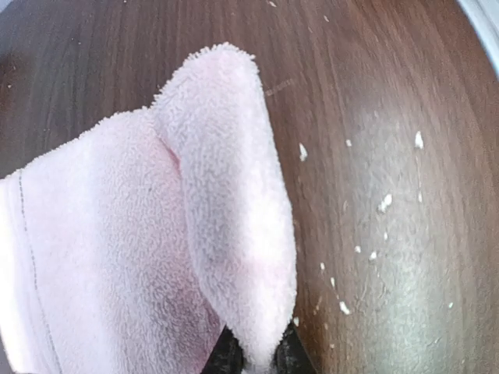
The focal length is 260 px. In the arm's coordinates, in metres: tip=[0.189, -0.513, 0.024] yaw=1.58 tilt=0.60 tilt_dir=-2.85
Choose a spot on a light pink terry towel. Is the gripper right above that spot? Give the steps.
Light pink terry towel: at (148, 238)
Spot straight below the gripper: (258, 330)
Error right in the image ≈ -0.048 m
Error up in the image ≈ 0.036 m
Image right, in the arm's axes = (cos(yaw), sin(yaw)) = (cos(1.58), sin(1.58)) = (-0.009, 1.000)
Image up, in the arm's axes = (-sin(yaw), cos(yaw)) = (-1.000, -0.009)
Move = error right · image right + error up · image up = -0.048 · (-0.009, 1.000) + 0.036 · (-1.000, -0.009) = (-0.036, -0.048) m
Target = tip + move = (0.189, -0.513) + (-0.036, -0.048) = (0.153, -0.561) m
Length of the move = √((-0.036)² + (-0.048)²) = 0.060 m
Lined up (within 0.02 m)? 0.060 ≥ 0.02, so no
